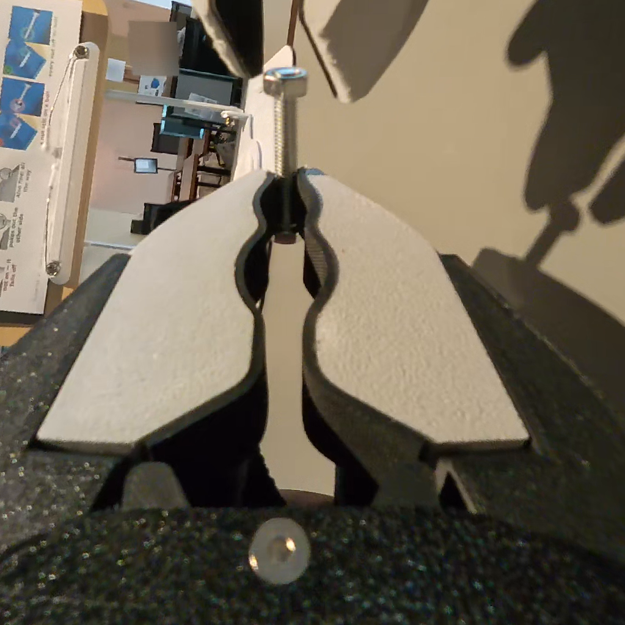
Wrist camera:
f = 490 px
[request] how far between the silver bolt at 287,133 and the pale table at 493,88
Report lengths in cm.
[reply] Roughly 8.6 cm
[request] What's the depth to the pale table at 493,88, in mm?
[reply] Roughly 155 mm
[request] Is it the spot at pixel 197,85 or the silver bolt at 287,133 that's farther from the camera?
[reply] The spot at pixel 197,85
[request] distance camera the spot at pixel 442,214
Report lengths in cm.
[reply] Roughly 18.0 cm
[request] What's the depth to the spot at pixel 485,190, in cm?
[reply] Roughly 15.9 cm
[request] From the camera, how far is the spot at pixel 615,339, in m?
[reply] Roughly 0.121 m
